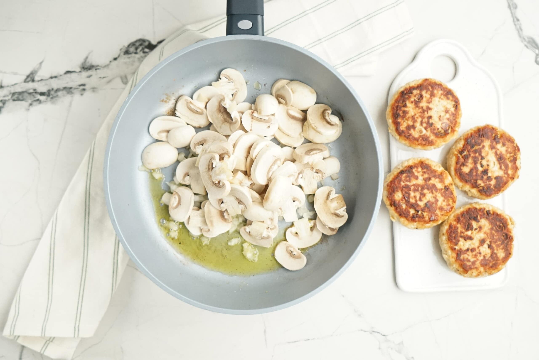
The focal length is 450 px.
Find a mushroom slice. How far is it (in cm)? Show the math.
Position in the image: (209, 177)
Edge pixels: (203, 154), (221, 198)
Apparent span = √((221 - 203)² + (198 - 154)²) = 48 px
Physical span ≈ 4.7 cm
Distance from the camera = focal length × physical span / apparent span = 450 × 4.7 / 48 = 44.1 cm
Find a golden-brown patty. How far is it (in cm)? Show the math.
Position in the image: (424, 114)
Edge pixels: (387, 120), (460, 109)
Apparent span = √((460 - 387)² + (120 - 109)²) = 74 px
Physical span ≈ 7.9 cm
Distance from the camera = focal length × physical span / apparent span = 450 × 7.9 / 74 = 48.0 cm
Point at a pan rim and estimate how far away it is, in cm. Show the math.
Position in the image: (126, 244)
Edge pixels: (148, 72), (327, 285)
Apparent span = √((327 - 148)² + (285 - 72)²) = 278 px
Physical span ≈ 27.2 cm
Distance from the camera = focal length × physical span / apparent span = 450 × 27.2 / 278 = 44.0 cm
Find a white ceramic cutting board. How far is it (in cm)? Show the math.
Position in the image: (476, 113)
Edge pixels: (431, 290), (459, 43)
Apparent span = √((459 - 431)² + (290 - 43)²) = 249 px
Physical span ≈ 27.9 cm
Distance from the camera = focal length × physical span / apparent span = 450 × 27.9 / 249 = 50.4 cm
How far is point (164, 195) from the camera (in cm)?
48.7
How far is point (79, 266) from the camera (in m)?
0.483
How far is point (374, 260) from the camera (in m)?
0.509
